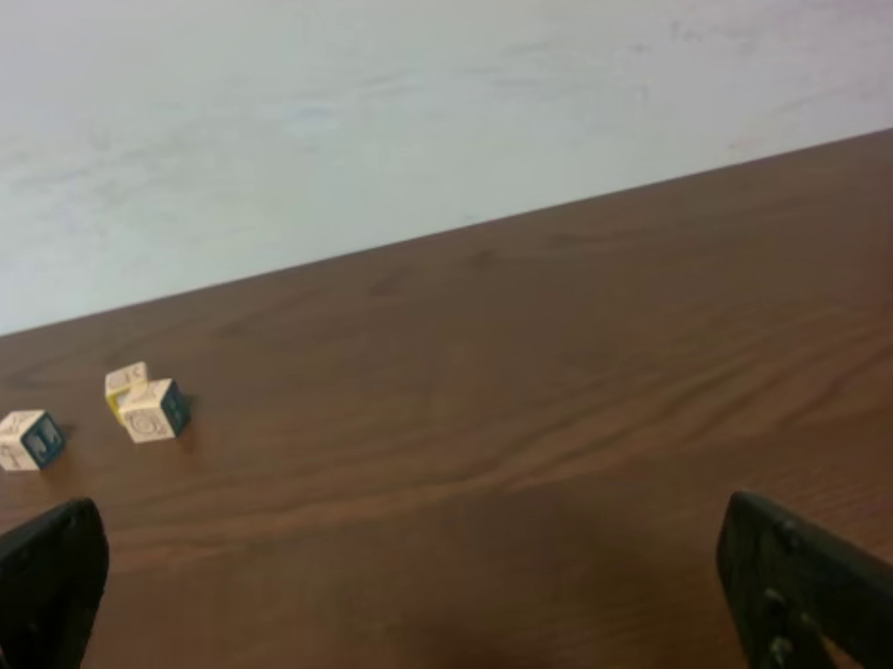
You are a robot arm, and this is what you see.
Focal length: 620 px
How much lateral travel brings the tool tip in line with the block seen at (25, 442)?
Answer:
left 0.250 metres
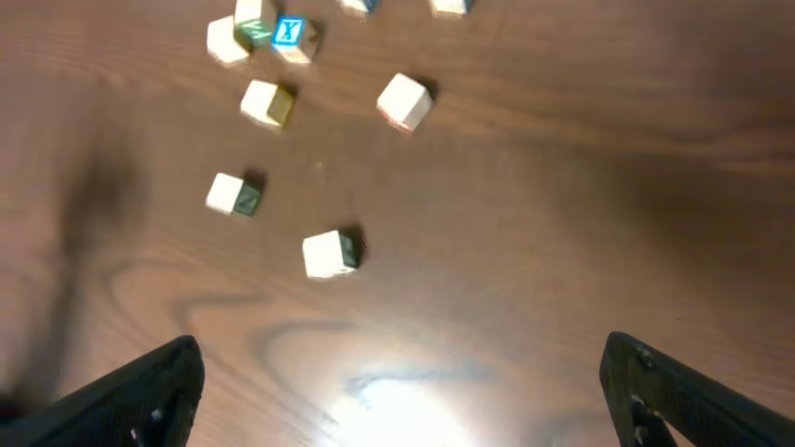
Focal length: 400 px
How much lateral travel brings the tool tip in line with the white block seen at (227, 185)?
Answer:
left 0.151 metres
